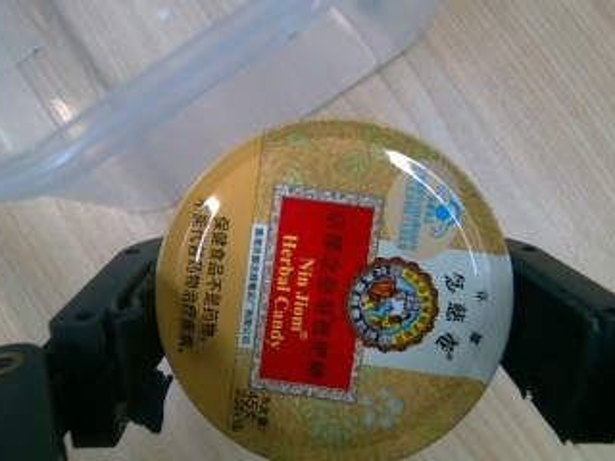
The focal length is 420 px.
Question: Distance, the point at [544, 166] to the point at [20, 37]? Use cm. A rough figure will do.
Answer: The distance is about 24 centimeters.

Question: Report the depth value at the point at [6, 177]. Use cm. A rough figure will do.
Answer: Close to 8 centimeters.

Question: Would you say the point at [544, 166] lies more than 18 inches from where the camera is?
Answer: no

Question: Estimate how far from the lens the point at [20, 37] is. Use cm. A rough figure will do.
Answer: 18 centimeters.

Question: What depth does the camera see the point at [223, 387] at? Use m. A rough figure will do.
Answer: It's about 0.08 meters away.

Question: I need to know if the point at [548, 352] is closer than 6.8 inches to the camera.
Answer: yes

